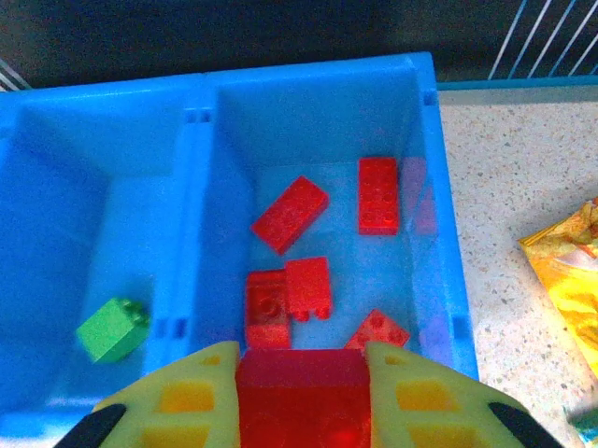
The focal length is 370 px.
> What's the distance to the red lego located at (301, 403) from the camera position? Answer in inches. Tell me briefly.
2.7 inches.
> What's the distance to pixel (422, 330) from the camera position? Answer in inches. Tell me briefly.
9.5 inches.
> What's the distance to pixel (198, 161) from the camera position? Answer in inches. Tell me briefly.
8.9 inches.
